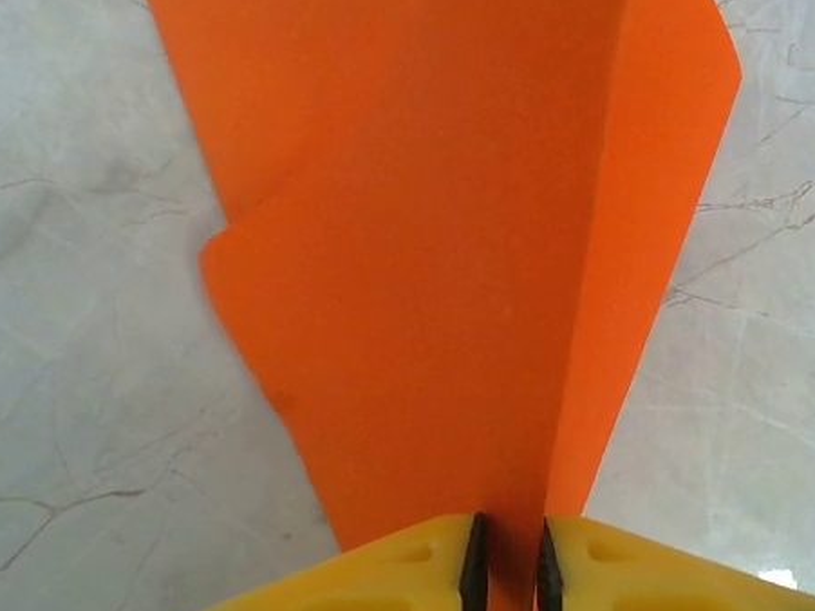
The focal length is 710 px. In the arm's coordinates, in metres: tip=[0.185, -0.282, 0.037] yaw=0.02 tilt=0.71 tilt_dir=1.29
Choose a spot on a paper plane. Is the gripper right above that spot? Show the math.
Paper plane: at (461, 174)
Going straight down, the gripper lands at: (510, 552)
Error right in the image ≈ -0.005 m
Error up in the image ≈ 0.058 m
Image right, in the arm's axes = (cos(yaw), sin(yaw)) = (cos(0.02), sin(0.02)) = (1.000, 0.020)
Image up, in the arm's axes = (-sin(yaw), cos(yaw)) = (-0.020, 1.000)
Move = error right * image right + error up * image up = -0.005 * (1.000, 0.020) + 0.058 * (-0.020, 1.000) = (-0.006, 0.058) m
Goal = tip + move = (0.185, -0.282) + (-0.006, 0.058) = (0.179, -0.224) m
Length of the move = sqrt((-0.006)^2 + 0.058^2) = 0.058 m
Lined up (within 0.02 m)? 0.058 >= 0.02, so no
